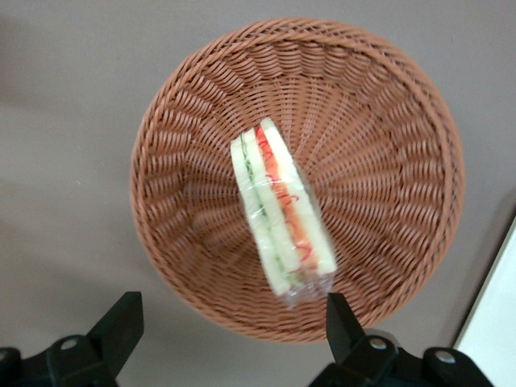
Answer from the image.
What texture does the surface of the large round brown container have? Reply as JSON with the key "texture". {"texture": "woven"}
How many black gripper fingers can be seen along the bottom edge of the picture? Two gripper fingers
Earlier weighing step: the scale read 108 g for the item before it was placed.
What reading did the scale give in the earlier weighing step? The scale read 108 g.
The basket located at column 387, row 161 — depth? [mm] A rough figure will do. 301 millimeters.
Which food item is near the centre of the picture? A wrapped sandwich
